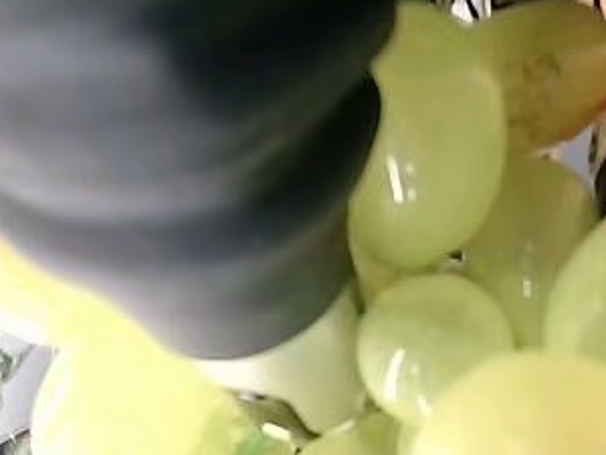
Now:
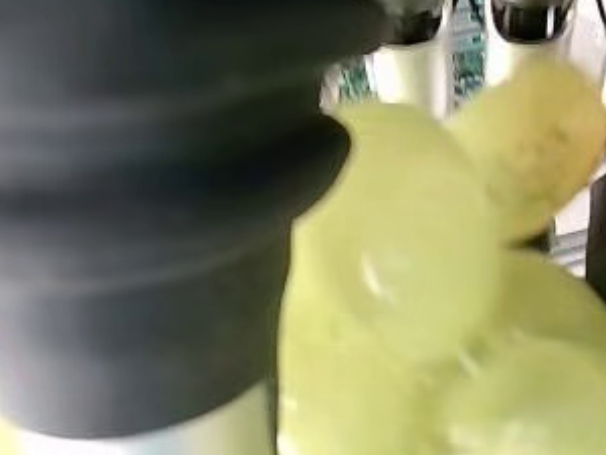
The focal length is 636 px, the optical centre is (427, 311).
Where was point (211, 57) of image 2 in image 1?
on the gripper
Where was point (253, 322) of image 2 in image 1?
on the gripper
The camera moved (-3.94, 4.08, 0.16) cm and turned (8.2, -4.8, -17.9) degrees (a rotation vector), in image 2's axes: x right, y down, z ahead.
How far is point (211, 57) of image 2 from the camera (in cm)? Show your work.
Same point in image 1: it moves with the camera, so can't triangulate
Depth by eye ~ 4.5 cm
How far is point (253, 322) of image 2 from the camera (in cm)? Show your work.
Same point in image 1: it moves with the camera, so can't triangulate
Depth by eye ~ 6.1 cm
